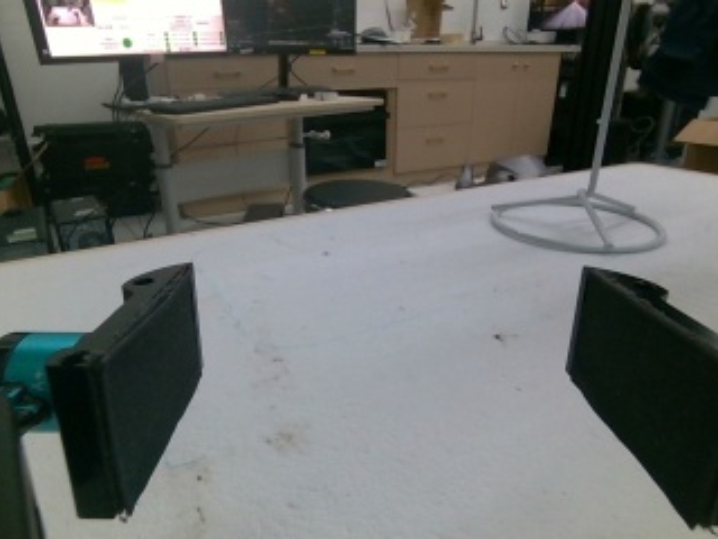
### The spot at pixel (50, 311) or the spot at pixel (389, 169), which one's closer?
the spot at pixel (50, 311)

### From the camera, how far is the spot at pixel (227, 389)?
around 0.22 metres

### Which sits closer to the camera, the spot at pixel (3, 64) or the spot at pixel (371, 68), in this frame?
the spot at pixel (3, 64)

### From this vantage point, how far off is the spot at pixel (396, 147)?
around 2.60 metres

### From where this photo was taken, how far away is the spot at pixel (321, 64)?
around 2.28 metres

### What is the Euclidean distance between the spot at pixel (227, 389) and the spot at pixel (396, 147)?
around 2.50 metres

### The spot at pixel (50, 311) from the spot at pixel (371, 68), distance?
around 2.35 metres

